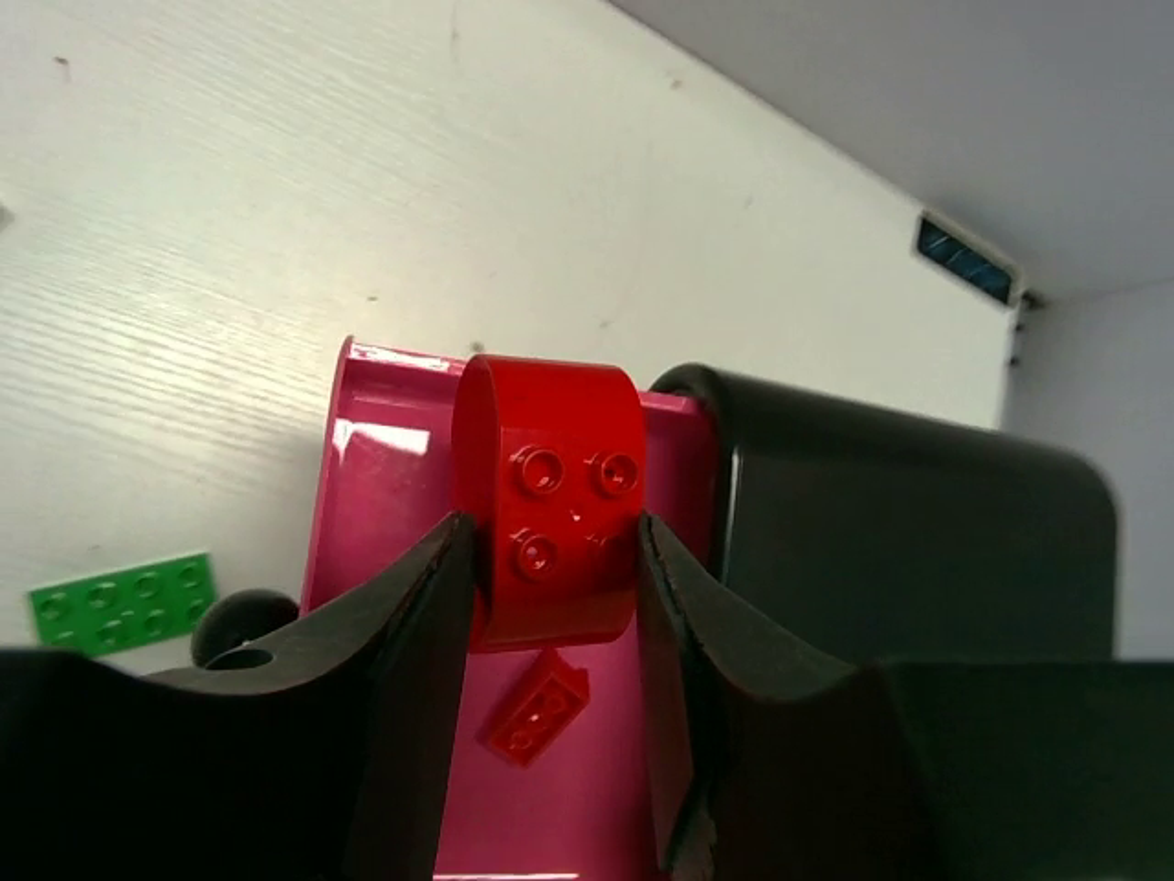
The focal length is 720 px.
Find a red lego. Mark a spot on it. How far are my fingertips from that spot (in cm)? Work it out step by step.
Where the fingertips would meet: at (557, 531), depth ≈ 14.9 cm
Red lego: at (553, 692), depth ≈ 21.2 cm
Forward = object depth - fingertip depth = 21.2 - 14.9 = 6.3 cm
Right of the fingertips ≈ -0.4 cm
Down from the fingertips ≈ 5.5 cm
Distance = √(forward² + right² + down²) = √(6.3² + (-0.4)² + 5.5²) = 8.4 cm
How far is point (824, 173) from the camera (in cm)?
46.9
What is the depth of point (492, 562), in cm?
13.7
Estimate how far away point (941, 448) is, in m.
0.246
